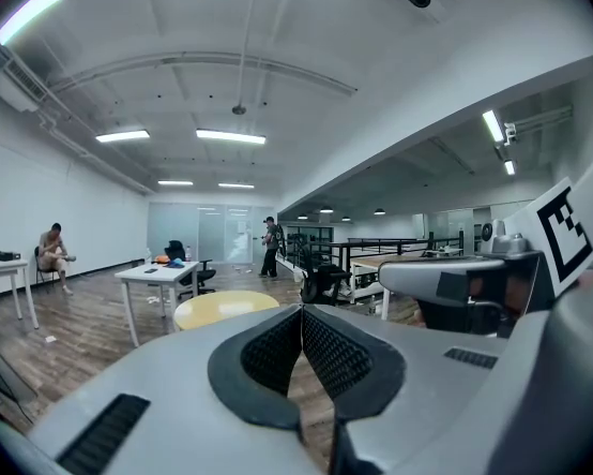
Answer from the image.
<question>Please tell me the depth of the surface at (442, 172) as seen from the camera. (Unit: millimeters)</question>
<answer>About 4377 millimeters.</answer>
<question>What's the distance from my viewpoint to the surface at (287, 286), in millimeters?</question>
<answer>About 3604 millimeters.</answer>
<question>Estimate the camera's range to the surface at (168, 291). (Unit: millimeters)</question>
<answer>About 2710 millimeters.</answer>
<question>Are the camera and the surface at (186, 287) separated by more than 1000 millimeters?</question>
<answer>Yes.</answer>
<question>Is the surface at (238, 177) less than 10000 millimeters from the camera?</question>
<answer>Yes.</answer>
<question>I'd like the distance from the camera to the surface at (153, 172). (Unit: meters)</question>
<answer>About 4.892 meters.</answer>
